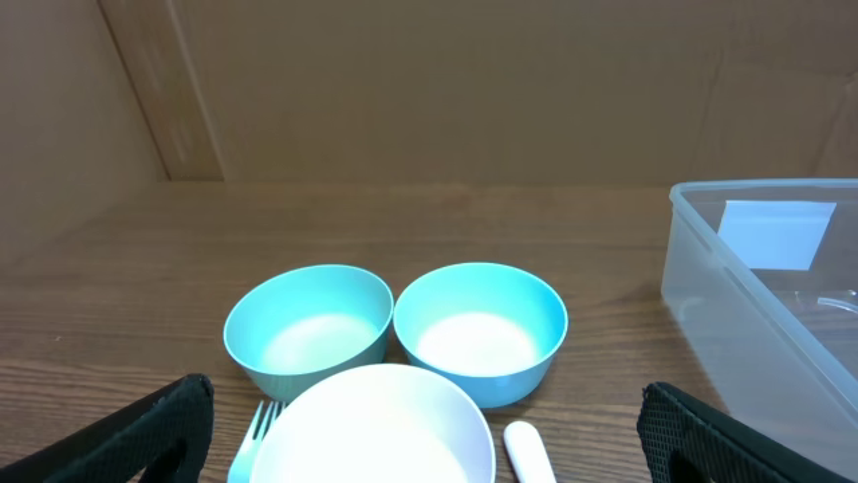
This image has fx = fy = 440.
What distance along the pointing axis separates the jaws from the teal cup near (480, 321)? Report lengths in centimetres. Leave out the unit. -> 22.5
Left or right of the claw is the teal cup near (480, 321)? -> right
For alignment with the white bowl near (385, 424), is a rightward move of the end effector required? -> No.
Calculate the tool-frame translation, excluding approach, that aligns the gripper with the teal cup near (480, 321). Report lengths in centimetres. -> right 4.2, then down 14.5
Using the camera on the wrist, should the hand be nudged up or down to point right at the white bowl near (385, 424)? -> down
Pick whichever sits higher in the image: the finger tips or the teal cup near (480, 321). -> The teal cup near (480, 321).
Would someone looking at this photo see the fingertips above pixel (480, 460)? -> Yes.
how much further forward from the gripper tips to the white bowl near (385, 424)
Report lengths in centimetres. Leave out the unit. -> 11.8
